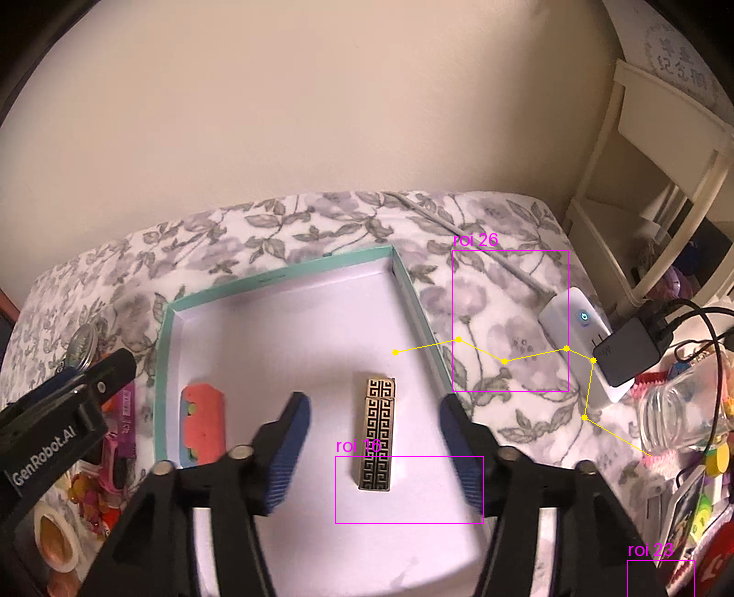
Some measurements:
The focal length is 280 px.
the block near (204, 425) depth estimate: 0.174 meters
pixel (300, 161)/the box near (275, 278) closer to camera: the box near (275, 278)
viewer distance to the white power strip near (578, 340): 0.198 meters
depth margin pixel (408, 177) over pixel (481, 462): 0.278 meters
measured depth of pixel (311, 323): 0.241 meters
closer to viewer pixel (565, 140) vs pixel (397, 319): pixel (397, 319)
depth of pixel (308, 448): 0.187 meters
